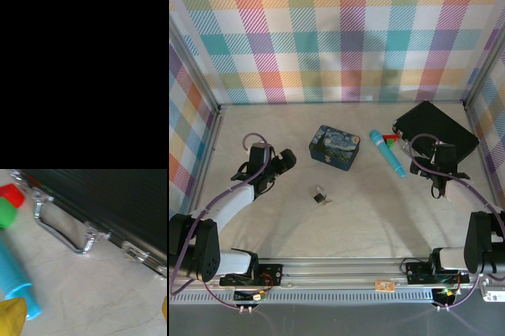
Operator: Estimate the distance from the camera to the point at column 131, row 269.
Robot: 0.17m.
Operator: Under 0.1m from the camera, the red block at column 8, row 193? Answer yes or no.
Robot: No.
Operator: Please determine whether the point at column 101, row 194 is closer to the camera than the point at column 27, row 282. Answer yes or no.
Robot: Yes.
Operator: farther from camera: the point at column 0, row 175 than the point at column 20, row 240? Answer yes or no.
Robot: Yes.
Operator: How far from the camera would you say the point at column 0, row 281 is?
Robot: 0.17m.
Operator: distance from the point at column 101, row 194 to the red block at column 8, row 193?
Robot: 0.15m.
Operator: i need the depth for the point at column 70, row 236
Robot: 0.20m.
